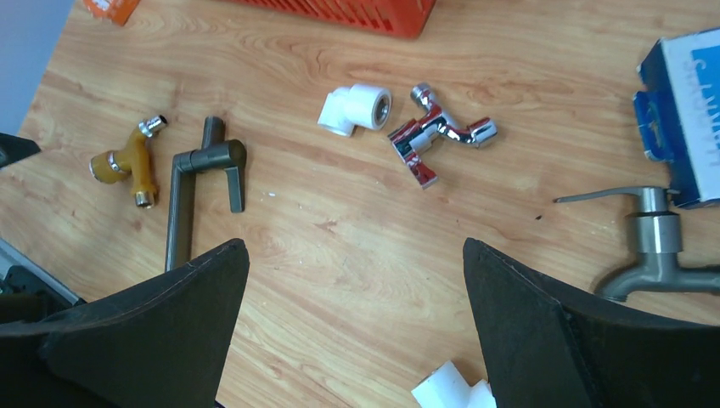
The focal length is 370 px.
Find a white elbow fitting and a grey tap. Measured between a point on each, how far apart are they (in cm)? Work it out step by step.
White elbow fitting: pixel (356, 106), depth: about 32.2 cm
Grey tap: pixel (655, 274), depth: about 23.3 cm
Offset in the image plane: about 23.3 cm
Depth offset = 32.2 - 23.3 = 8.9 cm
Distance = sqrt(offset in the image plane^2 + depth offset^2) = sqrt(23.3^2 + 8.9^2) = 24.9 cm
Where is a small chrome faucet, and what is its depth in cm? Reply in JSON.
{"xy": [413, 138], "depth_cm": 30.8}
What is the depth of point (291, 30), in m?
0.41
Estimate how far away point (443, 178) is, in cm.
31.7
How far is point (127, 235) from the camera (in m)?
0.45
